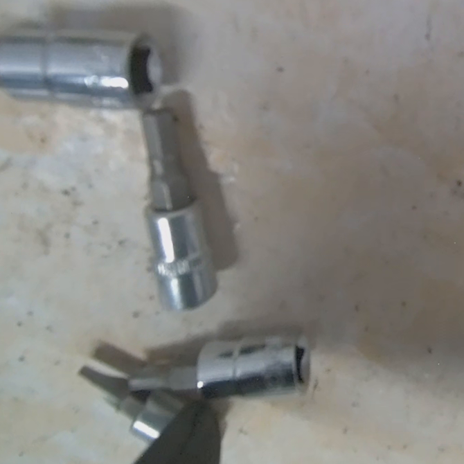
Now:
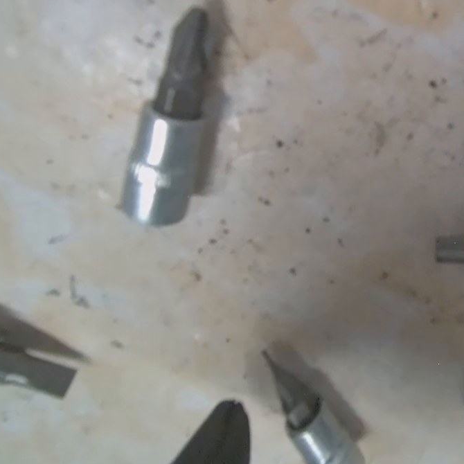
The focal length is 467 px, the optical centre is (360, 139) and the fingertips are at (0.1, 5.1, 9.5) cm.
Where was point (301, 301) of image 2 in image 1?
[39, 383]
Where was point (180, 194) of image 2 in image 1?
out of view
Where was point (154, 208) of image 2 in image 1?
out of view
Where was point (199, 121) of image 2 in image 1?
out of view
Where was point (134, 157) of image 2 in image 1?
out of view
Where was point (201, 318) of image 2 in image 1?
out of view
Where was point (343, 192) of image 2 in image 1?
[34, 288]
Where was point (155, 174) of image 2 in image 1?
out of view
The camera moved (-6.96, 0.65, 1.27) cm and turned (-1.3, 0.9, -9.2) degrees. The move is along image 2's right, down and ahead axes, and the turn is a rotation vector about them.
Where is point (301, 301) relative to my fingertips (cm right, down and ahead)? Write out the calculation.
In image 1: (39, 383)
Lens distortion: small
Without the rotation = (39, 383) rotated by (1.3, -0.9, 9.2) degrees = (-3, 318)
Parallax in x = -3 - 301 = -304 px
Pixels from centre = -3 - 360 = -363 px
Depth = (focal length · move right - pixels from centre · move ahead) / parallax = (467 · (-6.96) - (-363) · 1.27) / (-304) = (-3250.32 - (-461.01)) / (-304) = -2789.31 / (-304) = 9.2 cm
Right of the camera ≈ -1.2 cm
Down from the camera ≈ 3.0 cm
Offset = (right, down, depth) - fingertips = (-1.2, 3.0, 9.2) - (0.1, 5.1, 9.5) = (-1.3, -2.1, -0.3) cm
Between the fingers? no
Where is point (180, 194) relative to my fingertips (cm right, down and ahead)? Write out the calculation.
In image 1: out of view, so can't triangulate
Estimated depth ≈ 7.8 cm
Right of the camera = (x - centre x) · depth / focal length = (180 - 360) · 7.8 / 467 = -3.0 cm
Down from the camera = (y - centre y) · depth / focal length = (194 - 139) · 7.8 / 467 = 0.9 cm
Offset = (right, down, depth) - fingertips = (-3.0, 0.9, 7.8) - (0.1, 5.1, 9.5) = (-3.1, -4.2, -1.7) cm
Between the fingers? no
